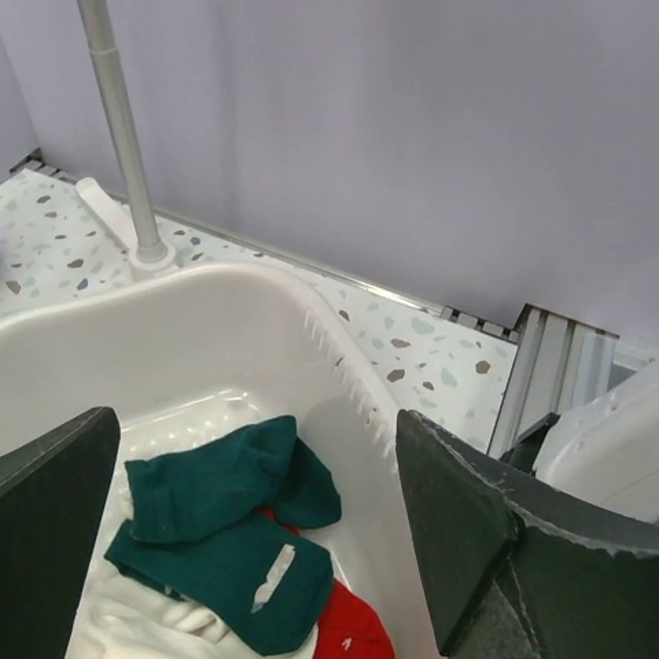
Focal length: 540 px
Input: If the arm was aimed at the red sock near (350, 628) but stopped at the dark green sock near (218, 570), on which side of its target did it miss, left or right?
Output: Left.
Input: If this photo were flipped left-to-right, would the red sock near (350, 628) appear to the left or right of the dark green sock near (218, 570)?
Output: Left.
